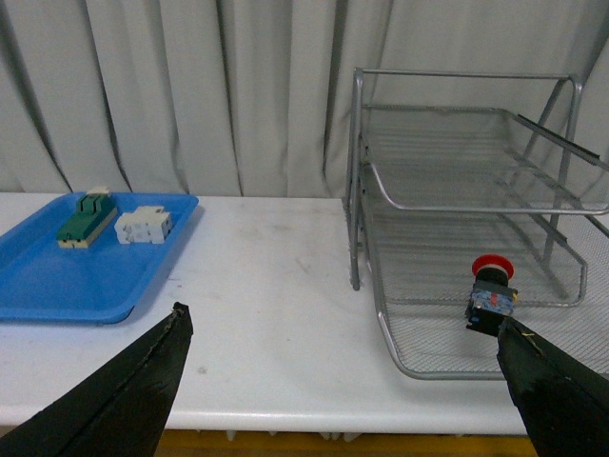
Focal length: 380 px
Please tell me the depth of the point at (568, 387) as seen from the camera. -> The depth is 7 cm.
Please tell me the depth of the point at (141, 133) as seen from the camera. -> The depth is 68 cm.
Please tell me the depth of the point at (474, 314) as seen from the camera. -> The depth is 33 cm.
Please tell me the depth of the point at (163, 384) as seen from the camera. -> The depth is 8 cm.
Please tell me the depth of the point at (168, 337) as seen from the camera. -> The depth is 9 cm.
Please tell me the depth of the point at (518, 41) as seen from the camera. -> The depth is 58 cm.
